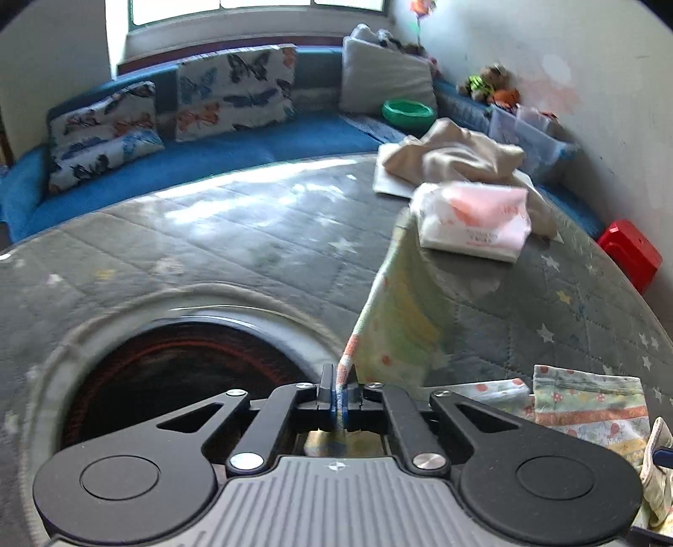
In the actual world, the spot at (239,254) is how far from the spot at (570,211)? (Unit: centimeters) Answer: 141.7 cm
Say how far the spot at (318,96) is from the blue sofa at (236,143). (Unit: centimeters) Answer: 64.2 cm
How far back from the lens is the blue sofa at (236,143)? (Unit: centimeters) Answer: 120.2 cm
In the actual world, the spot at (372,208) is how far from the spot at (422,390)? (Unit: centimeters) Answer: 22.9 cm
